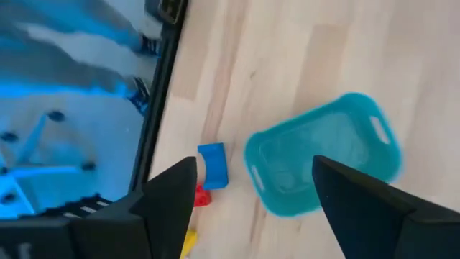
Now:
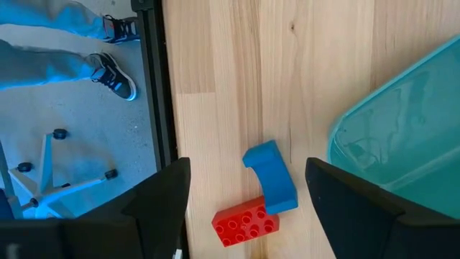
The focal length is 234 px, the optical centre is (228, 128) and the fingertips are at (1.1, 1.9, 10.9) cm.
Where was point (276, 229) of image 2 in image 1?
[206, 204]
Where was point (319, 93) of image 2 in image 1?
[259, 119]
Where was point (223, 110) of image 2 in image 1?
[196, 114]
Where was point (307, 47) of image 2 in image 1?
[258, 88]
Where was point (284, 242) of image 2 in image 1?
[209, 217]
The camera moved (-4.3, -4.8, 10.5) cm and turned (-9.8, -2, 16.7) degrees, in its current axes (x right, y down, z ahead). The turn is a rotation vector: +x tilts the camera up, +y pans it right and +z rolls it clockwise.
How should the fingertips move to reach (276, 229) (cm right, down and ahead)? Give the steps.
Match in image 1: (206, 204)
Lens distortion: small
Without the rotation = (206, 204) rotated by (9.8, 2, -16.7) degrees = (231, 164)
Shift in y = 164 - 229 = -65 px
Pixels from centre = 164 - 128 = 36 px
Depth = (focal length × move down - pixels from centre × move ahead) / shift = (234 × (-4.8) - 36 × 10.5) / (-65) = (-1123.2 - 378) / (-65) = -1501.2 / (-65) = 23.1 cm
Right of the camera = (x - centre x) × depth / focal length = (276 - 228) × 23.1 / 234 = 4.7 cm
Down from the camera = (y - centre y) × depth / focal length = (229 - 128) × 23.1 / 234 = 10.0 cm
From the fingertips = (right, down, depth) - fingertips = (4.7, 10.0, 23.1) - (1.1, 1.9, 10.9) = (3.6, 8.1, 12.2) cm
Would closing now pinch that exact spot? no
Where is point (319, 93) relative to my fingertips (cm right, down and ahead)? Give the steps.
Match in image 1: (259, 119)
Lens distortion: small
Without the rotation = (259, 119) rotated by (9.8, 2, -16.7) degrees = (258, 69)
Shift in x = 258 - 319 = -61 px
Pixels from centre = 258 - 228 = 30 px
Depth = (focal length × move right - pixels from centre × move ahead) / shift = (234 × (-4.3) - 30 × 10.5) / (-61) = (-1006.2 - 315) / (-61) = -1321.2 / (-61) = 21.7 cm
Right of the camera = (x - centre x) × depth / focal length = (319 - 228) × 21.7 / 234 = 8.4 cm
Down from the camera = (y - centre y) × depth / focal length = (93 - 128) × 21.7 / 234 = -3.2 cm
From the fingertips = (right, down, depth) - fingertips = (8.4, -3.2, 21.7) - (1.1, 1.9, 10.9) = (7.3, -5.1, 10.8) cm
Would closing now pinch that exact spot? no
